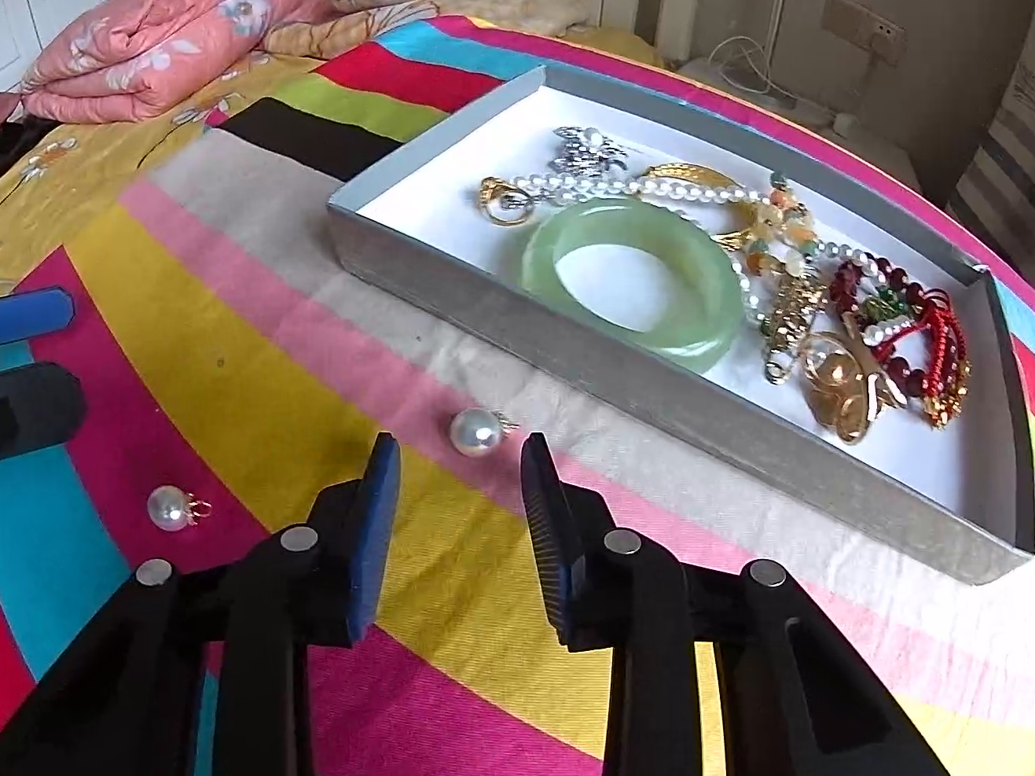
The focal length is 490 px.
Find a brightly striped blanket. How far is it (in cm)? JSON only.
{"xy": [315, 362], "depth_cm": 15.5}
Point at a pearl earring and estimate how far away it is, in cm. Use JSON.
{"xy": [476, 433], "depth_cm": 12.6}
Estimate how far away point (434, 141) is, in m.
0.193
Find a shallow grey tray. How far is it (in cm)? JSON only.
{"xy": [535, 323], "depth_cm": 13.3}
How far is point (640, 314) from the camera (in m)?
0.160
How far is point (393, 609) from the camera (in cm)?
10.6
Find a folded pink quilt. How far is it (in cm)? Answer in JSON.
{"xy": [158, 40], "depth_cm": 66.8}
